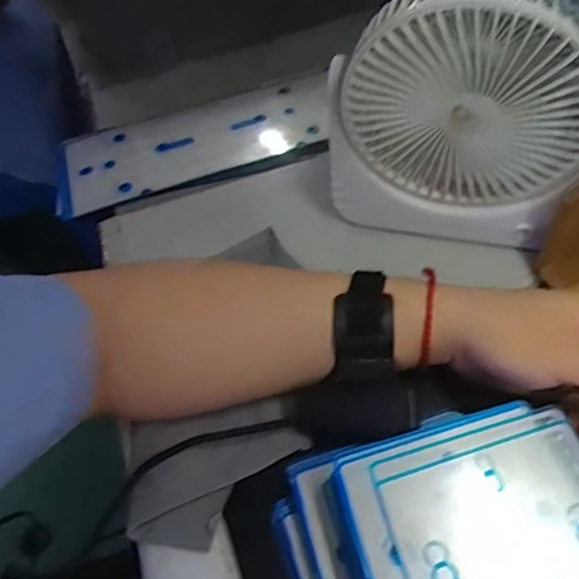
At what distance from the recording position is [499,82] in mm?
364

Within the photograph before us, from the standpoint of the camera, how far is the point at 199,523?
373mm

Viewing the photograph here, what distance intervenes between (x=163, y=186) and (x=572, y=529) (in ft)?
1.395

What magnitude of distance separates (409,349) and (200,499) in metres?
0.156

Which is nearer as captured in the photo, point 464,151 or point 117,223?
point 464,151

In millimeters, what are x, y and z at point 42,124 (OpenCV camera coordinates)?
(-394, -264, 982)

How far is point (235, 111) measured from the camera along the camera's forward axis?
0.611m

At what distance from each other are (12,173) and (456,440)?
99.3 centimetres

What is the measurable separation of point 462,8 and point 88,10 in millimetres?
415

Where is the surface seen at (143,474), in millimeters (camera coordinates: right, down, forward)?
(-91, 115, 394)

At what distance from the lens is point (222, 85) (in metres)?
0.725

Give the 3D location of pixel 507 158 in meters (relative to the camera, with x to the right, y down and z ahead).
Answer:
(0.154, -0.093, 0.418)

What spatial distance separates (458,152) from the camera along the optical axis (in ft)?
1.379

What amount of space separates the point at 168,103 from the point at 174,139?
0.495 ft

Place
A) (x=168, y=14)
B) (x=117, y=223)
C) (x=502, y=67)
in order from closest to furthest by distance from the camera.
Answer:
(x=502, y=67)
(x=117, y=223)
(x=168, y=14)

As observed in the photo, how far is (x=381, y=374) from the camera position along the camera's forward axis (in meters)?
0.368

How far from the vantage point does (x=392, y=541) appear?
0.991 ft

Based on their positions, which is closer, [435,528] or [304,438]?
[435,528]

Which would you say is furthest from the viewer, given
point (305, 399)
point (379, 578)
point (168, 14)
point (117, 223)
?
point (168, 14)

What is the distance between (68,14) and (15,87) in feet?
1.225

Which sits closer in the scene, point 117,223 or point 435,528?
point 435,528

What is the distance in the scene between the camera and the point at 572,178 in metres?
0.404

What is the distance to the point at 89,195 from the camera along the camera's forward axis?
0.555 metres
